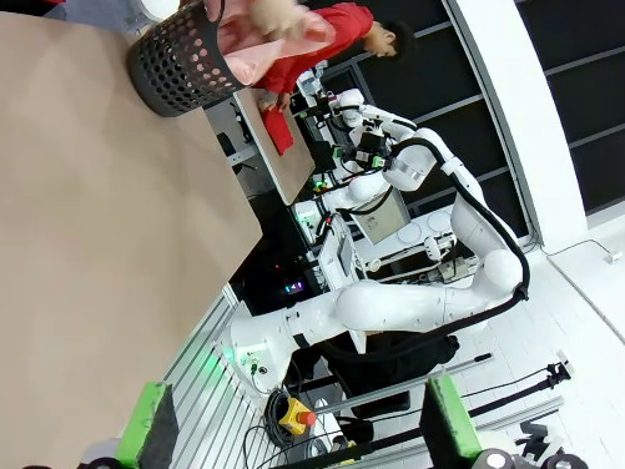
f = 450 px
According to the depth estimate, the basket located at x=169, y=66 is 31.8 in from the camera.
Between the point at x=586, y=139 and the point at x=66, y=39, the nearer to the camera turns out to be the point at x=66, y=39.
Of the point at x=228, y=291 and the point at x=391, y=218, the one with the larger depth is the point at x=391, y=218.
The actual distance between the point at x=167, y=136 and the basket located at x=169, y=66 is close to 6.1 in.
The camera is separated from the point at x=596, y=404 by 95.0 in.
